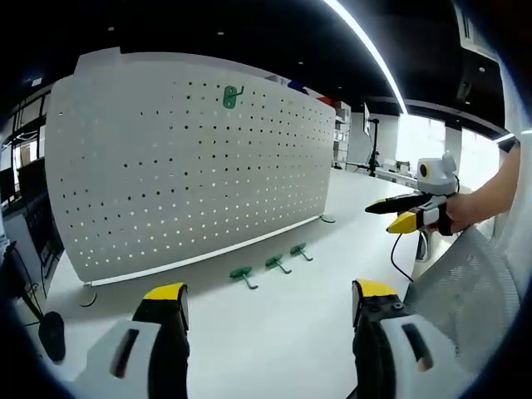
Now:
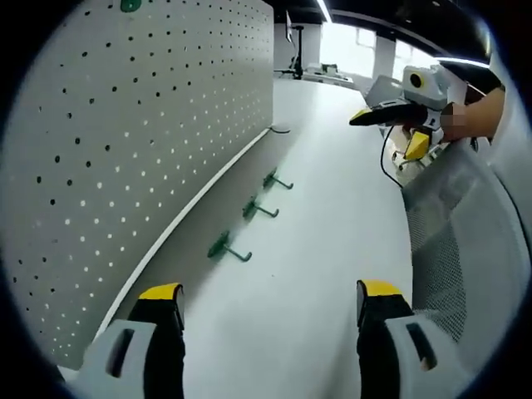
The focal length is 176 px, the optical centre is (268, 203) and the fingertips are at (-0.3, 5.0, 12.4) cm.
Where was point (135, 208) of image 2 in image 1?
[188, 230]
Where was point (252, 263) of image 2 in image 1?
[256, 292]
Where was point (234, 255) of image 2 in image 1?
[246, 283]
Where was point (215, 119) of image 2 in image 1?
[273, 196]
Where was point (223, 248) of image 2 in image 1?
[242, 276]
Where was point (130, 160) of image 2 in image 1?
[197, 202]
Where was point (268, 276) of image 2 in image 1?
[264, 305]
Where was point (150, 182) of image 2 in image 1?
[205, 221]
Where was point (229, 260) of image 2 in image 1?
[241, 284]
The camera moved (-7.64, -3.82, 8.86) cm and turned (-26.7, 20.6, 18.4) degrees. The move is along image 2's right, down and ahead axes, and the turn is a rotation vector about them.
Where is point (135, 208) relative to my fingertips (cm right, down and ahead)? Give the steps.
Match in image 1: (188, 230)
Lens distortion: too large to triangulate
Estimated depth ≈ 16.1 cm
Right of the camera ≈ -15.4 cm
Down from the camera ≈ 0.6 cm
Offset = (right, down, depth) − fingertips = (-15.4, 0.6, 16.1) − (-0.3, 5.0, 12.4) = (-15.1, -4.4, 3.7) cm
Would the fingertips close on that exact spot? no
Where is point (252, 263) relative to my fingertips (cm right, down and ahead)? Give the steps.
Match in image 1: (256, 292)
Lens distortion: too large to triangulate
Estimated depth ≈ 20.2 cm
Right of the camera ≈ -1.9 cm
Down from the camera ≈ 7.2 cm
Offset = (right, down, depth) − fingertips = (-1.9, 7.2, 20.2) − (-0.3, 5.0, 12.4) = (-1.6, 2.2, 7.8) cm
Would the fingertips close on that exact spot? no
